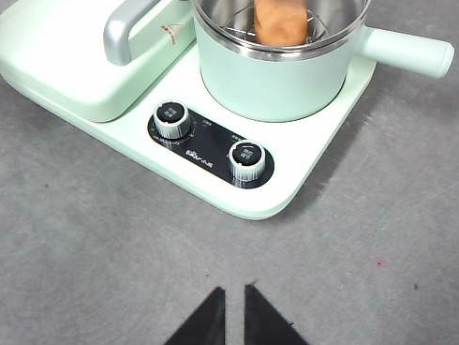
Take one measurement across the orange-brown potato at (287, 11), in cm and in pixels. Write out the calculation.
True size ≈ 4.6 cm
Opposite edges: (255, 11), (306, 11)
Size in pixels = 306 - 255 = 51 px
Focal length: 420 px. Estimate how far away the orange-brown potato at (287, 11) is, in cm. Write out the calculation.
Depth = focal length * true size / size in pixels = 420 * 4.6 / 51 = 37.9 cm
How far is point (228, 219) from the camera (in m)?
0.428
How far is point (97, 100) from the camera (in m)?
0.392
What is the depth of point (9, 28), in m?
0.429
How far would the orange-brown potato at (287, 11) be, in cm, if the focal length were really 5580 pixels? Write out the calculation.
Depth = focal length * true size / size in pixels = 5580 * 4.6 / 51 = 503.3 cm
